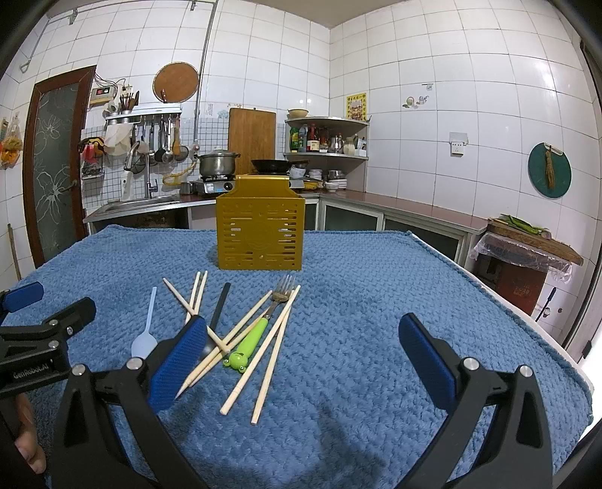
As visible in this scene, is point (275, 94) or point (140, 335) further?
point (275, 94)

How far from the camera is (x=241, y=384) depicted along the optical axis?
0.176 m

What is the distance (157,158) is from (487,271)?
90.07 inches

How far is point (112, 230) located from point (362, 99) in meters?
2.147

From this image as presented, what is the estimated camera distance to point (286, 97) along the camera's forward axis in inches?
72.33

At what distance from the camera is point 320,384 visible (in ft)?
0.611

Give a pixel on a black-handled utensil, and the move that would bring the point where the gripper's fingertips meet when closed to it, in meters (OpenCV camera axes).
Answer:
(220, 307), offset (-0.110, 0.045, 0.164)

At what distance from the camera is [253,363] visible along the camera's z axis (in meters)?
0.200

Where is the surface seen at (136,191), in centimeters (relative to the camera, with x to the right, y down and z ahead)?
(-119.1, -39.9, 132.6)

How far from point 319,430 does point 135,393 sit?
0.151m

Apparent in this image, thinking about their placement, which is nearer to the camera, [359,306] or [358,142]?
[359,306]

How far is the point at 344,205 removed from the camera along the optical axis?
1466 mm

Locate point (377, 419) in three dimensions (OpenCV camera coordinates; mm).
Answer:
(64, 144, 146)

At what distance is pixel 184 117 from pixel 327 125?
1229mm

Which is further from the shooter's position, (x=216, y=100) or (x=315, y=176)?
(x=315, y=176)

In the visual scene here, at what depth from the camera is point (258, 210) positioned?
14.90 inches

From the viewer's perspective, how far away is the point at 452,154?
128.9 centimetres

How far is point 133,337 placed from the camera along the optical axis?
20.7 centimetres
